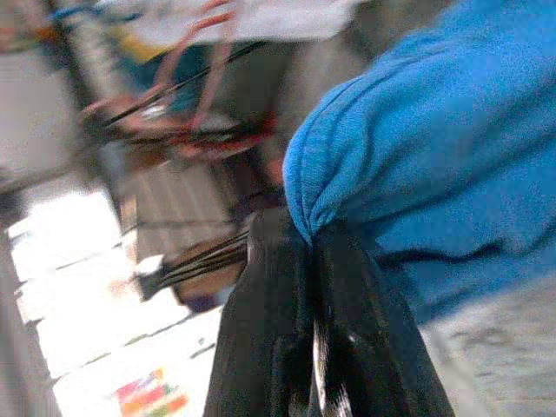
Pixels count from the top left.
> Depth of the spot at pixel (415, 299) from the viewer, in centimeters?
10.5 cm
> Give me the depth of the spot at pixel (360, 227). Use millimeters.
93 mm
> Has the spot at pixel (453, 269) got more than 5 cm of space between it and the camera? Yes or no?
Yes
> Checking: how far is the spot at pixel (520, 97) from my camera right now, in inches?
3.6 in
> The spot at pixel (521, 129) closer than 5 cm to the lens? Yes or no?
No
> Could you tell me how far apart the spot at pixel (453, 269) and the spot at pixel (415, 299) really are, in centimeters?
1.4 cm
